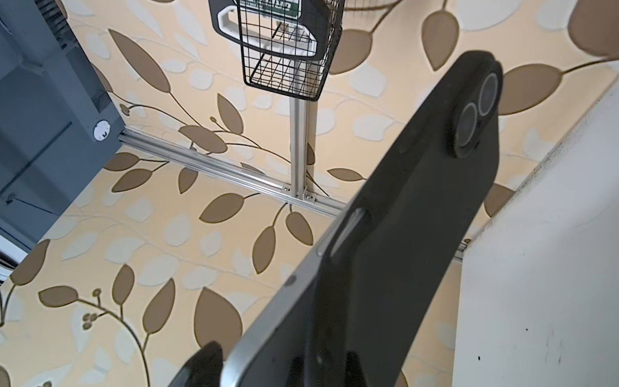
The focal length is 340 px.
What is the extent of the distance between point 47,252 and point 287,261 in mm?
556

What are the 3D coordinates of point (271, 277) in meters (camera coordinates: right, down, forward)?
(-0.085, 0.181, 0.806)

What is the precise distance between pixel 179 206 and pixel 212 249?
152mm

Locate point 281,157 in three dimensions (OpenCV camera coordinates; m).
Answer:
(-0.063, -0.082, 0.821)

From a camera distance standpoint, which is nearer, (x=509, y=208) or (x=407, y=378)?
(x=509, y=208)

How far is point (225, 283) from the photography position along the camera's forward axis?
2.613ft

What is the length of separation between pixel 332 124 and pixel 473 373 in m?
0.470

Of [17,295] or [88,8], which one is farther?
[17,295]

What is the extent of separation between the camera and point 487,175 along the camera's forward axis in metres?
0.157

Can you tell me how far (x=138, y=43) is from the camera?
2.292ft

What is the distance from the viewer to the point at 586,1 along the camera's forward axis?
37.0cm

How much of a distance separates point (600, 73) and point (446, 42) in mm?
196

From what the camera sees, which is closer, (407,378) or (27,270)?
(407,378)

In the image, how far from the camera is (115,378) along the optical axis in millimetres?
696

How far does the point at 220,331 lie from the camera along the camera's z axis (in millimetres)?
745

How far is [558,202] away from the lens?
0.448 m

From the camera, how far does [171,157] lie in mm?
965
